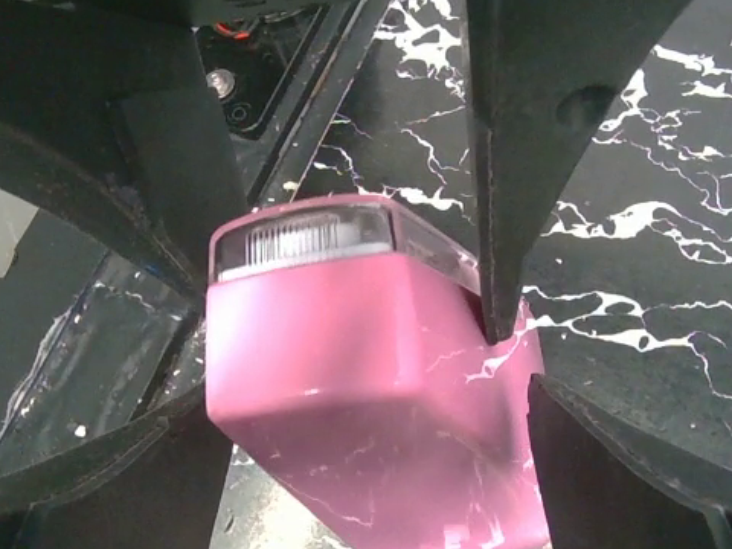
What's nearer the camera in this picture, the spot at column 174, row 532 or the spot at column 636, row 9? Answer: the spot at column 636, row 9
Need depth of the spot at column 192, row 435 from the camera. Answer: around 11.5 centimetres
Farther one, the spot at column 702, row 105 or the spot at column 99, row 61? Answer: the spot at column 702, row 105
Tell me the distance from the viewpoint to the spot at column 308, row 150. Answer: around 35.3 centimetres
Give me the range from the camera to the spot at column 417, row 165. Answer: around 33.4 centimetres
